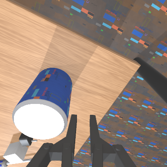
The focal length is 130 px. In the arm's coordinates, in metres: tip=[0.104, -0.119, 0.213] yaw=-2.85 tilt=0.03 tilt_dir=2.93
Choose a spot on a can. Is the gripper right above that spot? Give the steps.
Can: pixel (44, 105)
Spot straight below the gripper: (82, 68)
Offset right in the image ≈ -0.046 m
Offset up in the image ≈ -0.004 m
Image right, in the arm's axes = (cos(yaw), sin(yaw)) = (cos(-2.85), sin(-2.85)) = (-0.958, -0.287)
Image up, in the arm's axes = (-sin(yaw), cos(yaw)) = (0.287, -0.958)
Move = offset right × image right + offset up × image up = -0.046 × (-0.958, -0.287) + (-0.004) × (0.287, -0.958) = (0.043, 0.017) m
Goal = tip + move = (0.104, -0.119) + (0.043, 0.017) = (0.147, -0.102) m
Length of the move = √(0.043² + 0.017²) = 0.046 m
Lined up (within 0.02 m)? 0.046 ≥ 0.02, so no
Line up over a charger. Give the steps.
Charger: pixel (26, 140)
Spot straight below the gripper: (82, 68)
Offset right in the image ≈ -0.138 m
Offset up in the image ≈ -0.187 m
Image right, in the arm's axes = (cos(yaw), sin(yaw)) = (cos(-2.85), sin(-2.85)) = (-0.958, -0.287)
Image up, in the arm's axes = (-sin(yaw), cos(yaw)) = (0.287, -0.958)
Move = offset right × image right + offset up × image up = -0.138 × (-0.958, -0.287) + (-0.187) × (0.287, -0.958) = (0.079, 0.219) m
Goal = tip + move = (0.104, -0.119) + (0.079, 0.219) = (0.183, 0.100) m
Length of the move = √(0.079² + 0.219²) = 0.233 m
Lined up already (within 0.02 m)? 0.233 ≥ 0.02, so no
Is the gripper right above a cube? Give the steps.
Cube: pixel (15, 152)
Spot straight below the gripper: (82, 68)
Offset right in the image ≈ -0.168 m
Offset up in the image ≈ -0.221 m
Image right, in the arm's axes = (cos(yaw), sin(yaw)) = (cos(-2.85), sin(-2.85)) = (-0.958, -0.287)
Image up, in the arm's axes = (-sin(yaw), cos(yaw)) = (0.287, -0.958)
Move = offset right × image right + offset up × image up = -0.168 × (-0.958, -0.287) + (-0.221) × (0.287, -0.958) = (0.098, 0.260) m
Goal = tip + move = (0.104, -0.119) + (0.098, 0.260) = (0.202, 0.141) m
Length of the move = √(0.098² + 0.260²) = 0.278 m
Lined up (within 0.02 m)? 0.278 ≥ 0.02, so no
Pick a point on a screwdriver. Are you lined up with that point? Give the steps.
Screwdriver: pixel (5, 163)
Spot straight below the gripper: (82, 68)
Offset right in the image ≈ -0.226 m
Offset up in the image ≈ -0.306 m
Image right, in the arm's axes = (cos(yaw), sin(yaw)) = (cos(-2.85), sin(-2.85)) = (-0.958, -0.287)
Image up, in the arm's axes = (-sin(yaw), cos(yaw)) = (0.287, -0.958)
Move = offset right × image right + offset up × image up = -0.226 × (-0.958, -0.287) + (-0.306) × (0.287, -0.958) = (0.129, 0.358) m
Goal = tip + move = (0.104, -0.119) + (0.129, 0.358) = (0.233, 0.239) m
Length of the move = √(0.129² + 0.358²) = 0.381 m
Lined up (within 0.02 m)? 0.381 ≥ 0.02, so no
